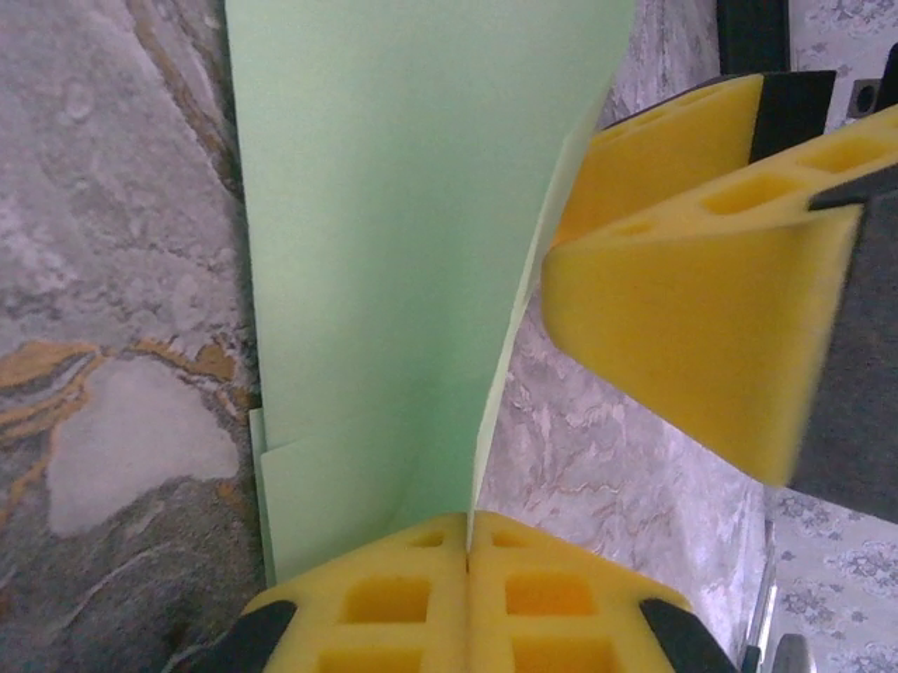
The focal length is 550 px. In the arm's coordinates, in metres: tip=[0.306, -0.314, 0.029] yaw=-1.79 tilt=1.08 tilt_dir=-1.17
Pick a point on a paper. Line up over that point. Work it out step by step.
Paper: pixel (403, 125)
Spot straight below the gripper: (405, 533)
Gap right in the image ~ -0.012 m
Gap up in the image ~ 0.070 m
Image right, in the arm's axes = (cos(yaw), sin(yaw)) = (cos(-1.79), sin(-1.79)) = (-0.217, -0.976)
Image up, in the arm's axes = (-sin(yaw), cos(yaw)) = (0.976, -0.217)
Move = gap right * image right + gap up * image up = -0.012 * (-0.217, -0.976) + 0.070 * (0.976, -0.217) = (0.071, -0.003) m
Goal = tip + move = (0.306, -0.314) + (0.071, -0.003) = (0.377, -0.317) m
Length of the move = sqrt(0.071**2 + (-0.003)**2) = 0.071 m
Already lined up (within 0.02 m)? 0.071 >= 0.02, so no
